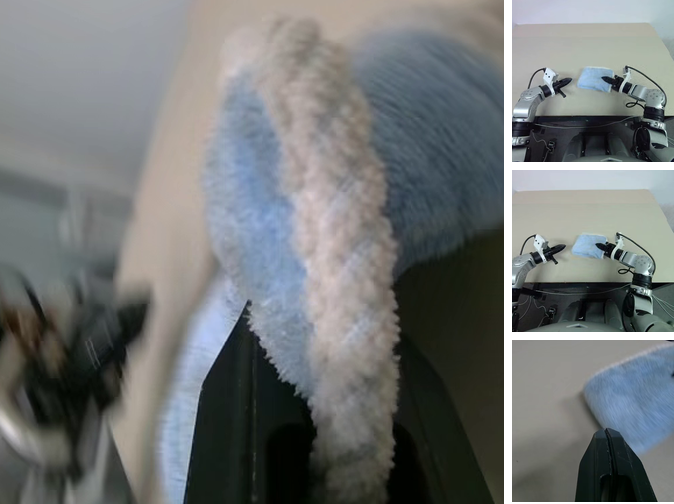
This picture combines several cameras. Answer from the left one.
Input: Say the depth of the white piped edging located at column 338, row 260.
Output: 58 millimetres
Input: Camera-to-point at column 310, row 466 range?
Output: 59 millimetres
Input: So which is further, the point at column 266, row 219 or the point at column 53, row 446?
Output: The point at column 53, row 446
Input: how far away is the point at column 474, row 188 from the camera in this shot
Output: 76 millimetres
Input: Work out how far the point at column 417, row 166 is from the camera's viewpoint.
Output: 74 millimetres
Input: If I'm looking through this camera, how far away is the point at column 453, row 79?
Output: 78 millimetres
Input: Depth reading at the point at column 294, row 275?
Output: 63 millimetres
